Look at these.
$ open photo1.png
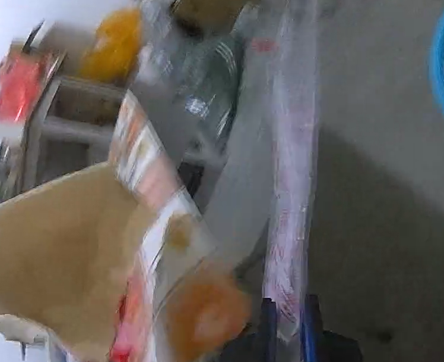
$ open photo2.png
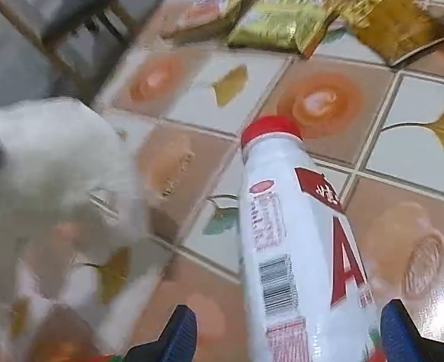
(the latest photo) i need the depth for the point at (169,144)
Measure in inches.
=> It's roughly 12.8 in from the lens.
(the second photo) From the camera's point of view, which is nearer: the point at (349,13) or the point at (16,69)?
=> That's the point at (349,13).
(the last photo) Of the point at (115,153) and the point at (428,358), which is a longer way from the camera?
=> The point at (115,153), I'd say.
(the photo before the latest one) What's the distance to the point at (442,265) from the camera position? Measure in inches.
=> Somewhere near 20.8 in.
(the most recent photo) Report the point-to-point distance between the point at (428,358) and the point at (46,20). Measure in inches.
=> Close to 65.3 in.
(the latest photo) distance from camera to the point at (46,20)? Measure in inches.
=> 51.9 in, roughly.
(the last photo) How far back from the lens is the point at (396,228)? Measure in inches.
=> Around 7.7 in.
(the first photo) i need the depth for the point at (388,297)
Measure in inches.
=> Maybe 24.4 in.
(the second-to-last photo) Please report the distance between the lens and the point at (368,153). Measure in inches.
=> Roughly 29.2 in from the viewpoint.
